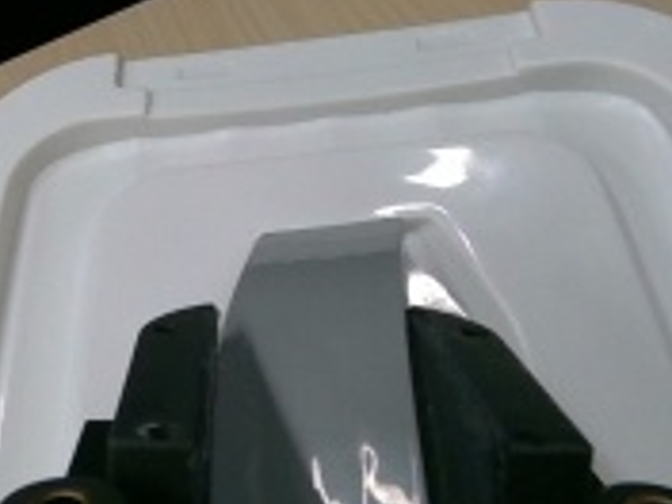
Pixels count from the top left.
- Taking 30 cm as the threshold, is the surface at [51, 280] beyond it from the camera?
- no
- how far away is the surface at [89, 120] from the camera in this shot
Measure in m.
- 0.174 m
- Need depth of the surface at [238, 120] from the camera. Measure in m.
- 0.177 m
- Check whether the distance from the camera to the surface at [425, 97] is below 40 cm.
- yes
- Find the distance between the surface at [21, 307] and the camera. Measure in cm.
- 15.6 cm
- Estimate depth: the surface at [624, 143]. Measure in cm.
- 17.7 cm
